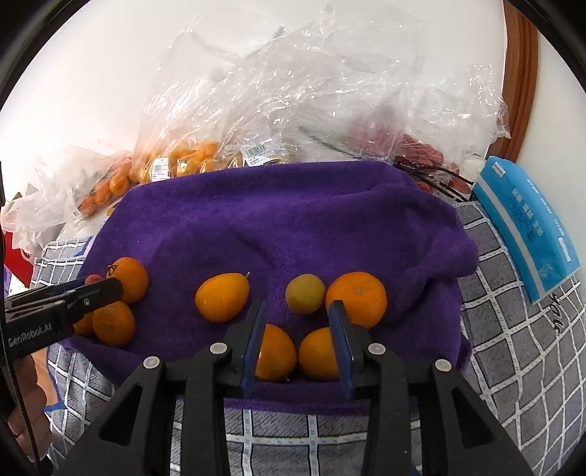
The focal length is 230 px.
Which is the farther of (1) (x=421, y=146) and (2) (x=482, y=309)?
(1) (x=421, y=146)

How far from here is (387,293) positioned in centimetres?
14.7

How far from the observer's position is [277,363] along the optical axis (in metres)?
0.11

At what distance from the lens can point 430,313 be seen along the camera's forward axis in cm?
12.1

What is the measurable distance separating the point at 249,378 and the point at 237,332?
22 millimetres

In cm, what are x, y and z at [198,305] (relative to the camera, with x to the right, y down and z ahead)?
(-6.9, 4.0, 14.5)

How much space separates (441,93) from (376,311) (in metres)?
0.36

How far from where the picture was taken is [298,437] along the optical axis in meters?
0.11

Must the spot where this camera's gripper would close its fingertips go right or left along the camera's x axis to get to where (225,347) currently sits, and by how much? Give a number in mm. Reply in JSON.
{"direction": "left", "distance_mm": 28}

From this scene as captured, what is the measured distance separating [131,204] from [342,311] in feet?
0.91

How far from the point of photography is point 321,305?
0.510 ft

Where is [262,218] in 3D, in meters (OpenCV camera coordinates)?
(-0.034, -0.030, 0.218)

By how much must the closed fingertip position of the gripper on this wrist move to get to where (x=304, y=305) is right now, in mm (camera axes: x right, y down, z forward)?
(3, 0, 12)

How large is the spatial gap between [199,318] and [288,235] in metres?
0.10

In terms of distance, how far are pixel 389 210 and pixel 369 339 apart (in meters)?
0.12

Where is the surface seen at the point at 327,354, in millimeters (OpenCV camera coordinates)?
(16, 57, 113)

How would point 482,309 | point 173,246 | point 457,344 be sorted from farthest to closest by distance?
1. point 173,246
2. point 482,309
3. point 457,344

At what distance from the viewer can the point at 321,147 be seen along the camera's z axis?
0.803 feet

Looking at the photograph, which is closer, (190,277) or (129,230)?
(190,277)

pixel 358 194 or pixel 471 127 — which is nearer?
pixel 358 194

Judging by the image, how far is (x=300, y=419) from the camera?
0.372 ft

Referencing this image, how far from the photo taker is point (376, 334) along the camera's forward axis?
5.46 inches

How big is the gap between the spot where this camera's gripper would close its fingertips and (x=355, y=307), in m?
0.03

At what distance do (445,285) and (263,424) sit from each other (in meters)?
0.15

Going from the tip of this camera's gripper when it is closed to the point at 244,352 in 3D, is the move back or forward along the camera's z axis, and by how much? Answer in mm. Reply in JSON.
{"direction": "back", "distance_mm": 54}

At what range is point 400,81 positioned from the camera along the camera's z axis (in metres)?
0.15

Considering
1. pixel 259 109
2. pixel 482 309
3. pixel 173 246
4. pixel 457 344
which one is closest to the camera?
pixel 457 344
